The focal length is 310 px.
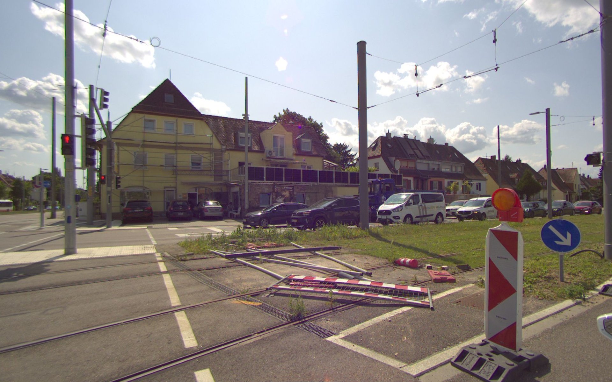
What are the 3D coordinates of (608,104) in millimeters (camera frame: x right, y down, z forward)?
(7189, -2043, 7511)

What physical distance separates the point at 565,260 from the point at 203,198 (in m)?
27.5

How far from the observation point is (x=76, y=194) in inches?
337

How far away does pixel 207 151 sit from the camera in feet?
97.3

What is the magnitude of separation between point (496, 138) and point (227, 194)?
3936 centimetres

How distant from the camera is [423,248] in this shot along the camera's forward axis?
9.62m

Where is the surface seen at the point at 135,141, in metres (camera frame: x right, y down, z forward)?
(-14.86, -4.25, 26.97)

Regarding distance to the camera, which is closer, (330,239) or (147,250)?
(147,250)

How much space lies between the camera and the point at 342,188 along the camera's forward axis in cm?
3116

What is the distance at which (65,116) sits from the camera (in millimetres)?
8378

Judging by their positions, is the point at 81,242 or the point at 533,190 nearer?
the point at 81,242

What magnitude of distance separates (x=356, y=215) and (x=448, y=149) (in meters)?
46.7

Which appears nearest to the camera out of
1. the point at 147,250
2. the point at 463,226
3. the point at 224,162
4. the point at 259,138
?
the point at 147,250

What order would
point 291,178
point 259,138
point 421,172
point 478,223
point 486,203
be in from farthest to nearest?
point 421,172 > point 259,138 > point 291,178 > point 486,203 > point 478,223

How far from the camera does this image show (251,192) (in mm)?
26275

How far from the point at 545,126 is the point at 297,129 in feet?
77.5

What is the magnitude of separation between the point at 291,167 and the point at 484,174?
46955mm

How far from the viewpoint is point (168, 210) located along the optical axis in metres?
23.0

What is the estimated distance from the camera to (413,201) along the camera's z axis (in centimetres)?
1867

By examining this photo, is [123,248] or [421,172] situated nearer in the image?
[123,248]

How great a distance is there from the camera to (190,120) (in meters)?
29.1

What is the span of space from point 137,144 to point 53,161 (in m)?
9.52

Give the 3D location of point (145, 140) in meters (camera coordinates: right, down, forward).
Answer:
(-14.18, -4.41, 27.28)
